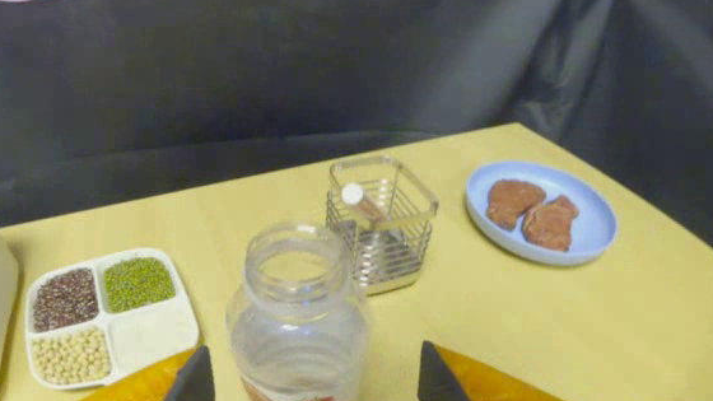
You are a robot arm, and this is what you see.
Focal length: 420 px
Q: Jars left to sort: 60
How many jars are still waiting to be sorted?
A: 60 jars
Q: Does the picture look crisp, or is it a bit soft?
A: It looks a bit soft, with fine details slightly blurred.
Q: camera to pixel [479, 148] distance pls
A: 0.659 m
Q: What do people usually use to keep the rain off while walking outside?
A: An umbrella
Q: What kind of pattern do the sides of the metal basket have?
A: An open wire grid
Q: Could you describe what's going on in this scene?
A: A light wooden table holds a divided white dish of beans, a clear jar, a metal wire basket and a blue plate with two brown pieces that look like meat. Two dark gripper fingers with orange parts reach in from the bottom edge. A dark sheet hangs behind the table.
